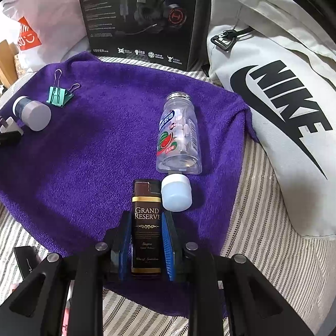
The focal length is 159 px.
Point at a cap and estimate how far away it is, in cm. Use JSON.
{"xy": [175, 192], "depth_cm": 11.3}
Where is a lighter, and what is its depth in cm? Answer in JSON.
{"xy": [146, 227], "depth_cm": 11.2}
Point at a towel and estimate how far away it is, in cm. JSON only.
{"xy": [91, 160], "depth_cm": 14.9}
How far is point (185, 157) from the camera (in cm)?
11.1
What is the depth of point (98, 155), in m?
0.15
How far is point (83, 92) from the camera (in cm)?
19.3
